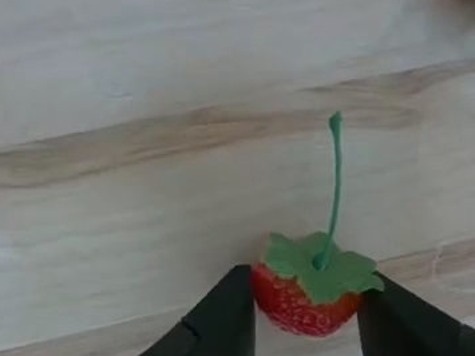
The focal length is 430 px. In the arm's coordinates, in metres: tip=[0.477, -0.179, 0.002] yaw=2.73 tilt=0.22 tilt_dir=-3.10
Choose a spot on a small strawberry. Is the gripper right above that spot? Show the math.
Small strawberry: at (312, 279)
Going straight down, the gripper lands at: (315, 291)
Error right in the image: about -0.005 m
Error up in the image: about 0.010 m
Image right, in the arm's axes = (cos(yaw), sin(yaw)) = (cos(2.73), sin(2.73)) = (-0.916, 0.400)
Image up, in the arm's axes = (-sin(yaw), cos(yaw)) = (-0.400, -0.916)
Move = error right * image right + error up * image up = -0.005 * (-0.916, 0.400) + 0.010 * (-0.400, -0.916) = (0.001, -0.011) m
Target = tip + move = (0.477, -0.179) + (0.001, -0.011) = (0.478, -0.190) m
Distance to move = sqrt(0.001^2 + (-0.011)^2) = 0.011 m
Lined up (within 0.02 m)? 0.011 < 0.02, so yes
